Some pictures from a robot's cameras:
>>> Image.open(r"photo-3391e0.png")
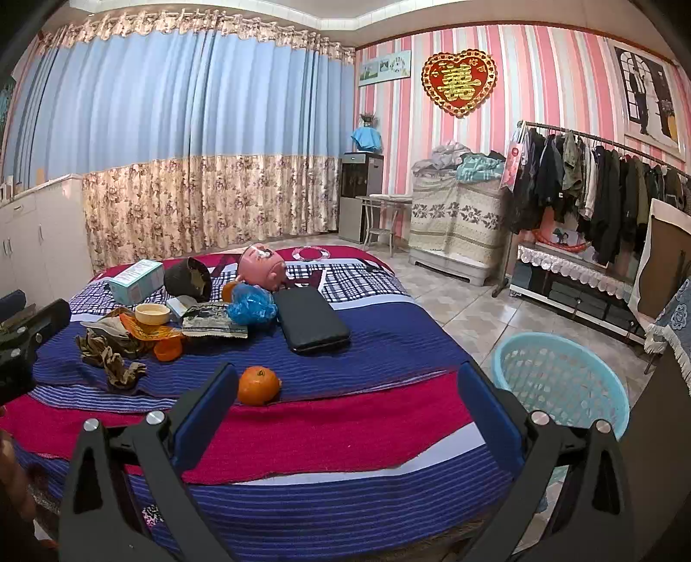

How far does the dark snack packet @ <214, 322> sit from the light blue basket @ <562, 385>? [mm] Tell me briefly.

Close to 578 millimetres.

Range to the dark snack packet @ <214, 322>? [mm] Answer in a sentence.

That's 312 millimetres.

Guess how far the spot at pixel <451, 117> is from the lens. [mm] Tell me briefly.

Roughly 2070 millimetres.

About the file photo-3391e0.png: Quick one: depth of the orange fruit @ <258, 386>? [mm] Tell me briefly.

Maybe 229 millimetres.

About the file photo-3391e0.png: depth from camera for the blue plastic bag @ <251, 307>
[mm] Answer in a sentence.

The camera is 329 millimetres from the blue plastic bag @ <251, 307>.

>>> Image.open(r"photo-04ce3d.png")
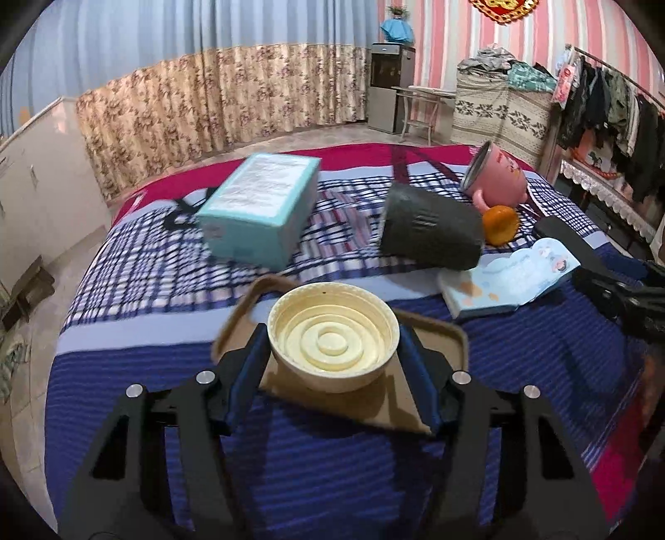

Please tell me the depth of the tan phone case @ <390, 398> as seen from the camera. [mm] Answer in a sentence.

I'd estimate 122 millimetres.

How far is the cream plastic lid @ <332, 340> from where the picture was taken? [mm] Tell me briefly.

111 millimetres or so.

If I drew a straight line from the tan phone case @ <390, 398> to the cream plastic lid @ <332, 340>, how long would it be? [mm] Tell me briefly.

Roughly 51 millimetres in a straight line.

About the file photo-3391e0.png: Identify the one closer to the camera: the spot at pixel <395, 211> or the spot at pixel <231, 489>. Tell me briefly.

Closer: the spot at pixel <231, 489>

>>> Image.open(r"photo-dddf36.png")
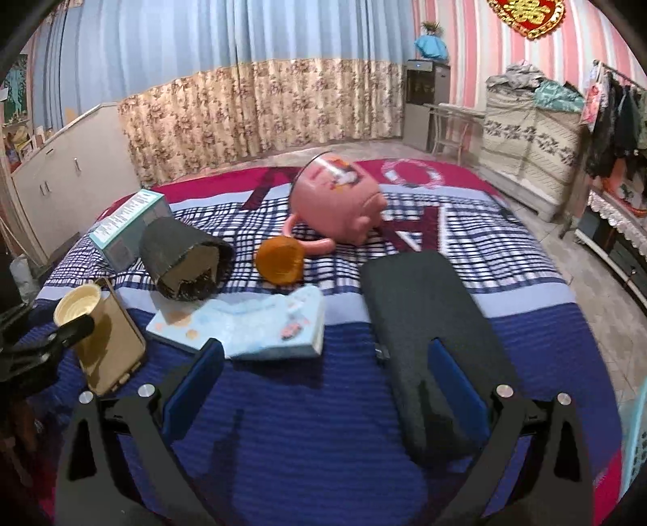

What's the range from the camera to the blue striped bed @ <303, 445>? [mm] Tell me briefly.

Around 110 millimetres.

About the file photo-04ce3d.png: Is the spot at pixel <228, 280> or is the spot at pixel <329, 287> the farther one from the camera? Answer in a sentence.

The spot at pixel <228, 280> is further away.

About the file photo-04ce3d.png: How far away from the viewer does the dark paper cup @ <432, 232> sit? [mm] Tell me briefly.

Somewhere near 161 millimetres.

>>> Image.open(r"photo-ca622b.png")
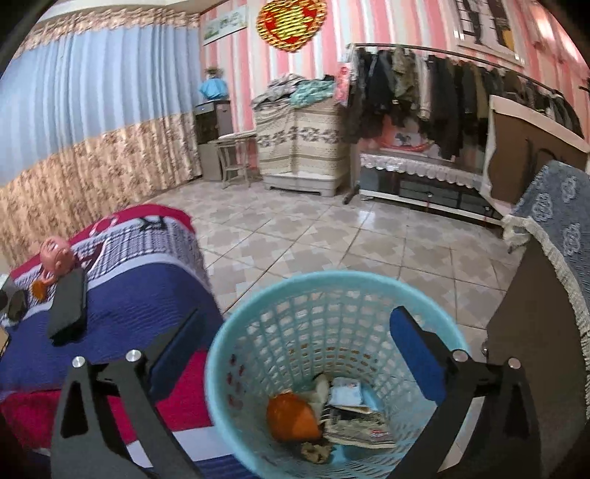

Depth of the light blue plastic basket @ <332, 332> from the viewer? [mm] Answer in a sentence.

I'd say 311 millimetres.

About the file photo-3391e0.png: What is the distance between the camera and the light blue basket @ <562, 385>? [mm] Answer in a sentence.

The depth is 338 millimetres.

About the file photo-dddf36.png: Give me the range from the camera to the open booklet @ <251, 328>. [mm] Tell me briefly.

Roughly 161 millimetres.

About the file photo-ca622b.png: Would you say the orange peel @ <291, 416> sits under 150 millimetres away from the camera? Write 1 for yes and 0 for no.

0

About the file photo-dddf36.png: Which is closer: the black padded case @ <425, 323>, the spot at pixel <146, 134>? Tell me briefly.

The black padded case @ <425, 323>, by the look of it.

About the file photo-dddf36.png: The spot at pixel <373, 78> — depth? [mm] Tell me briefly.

1986 millimetres or so.

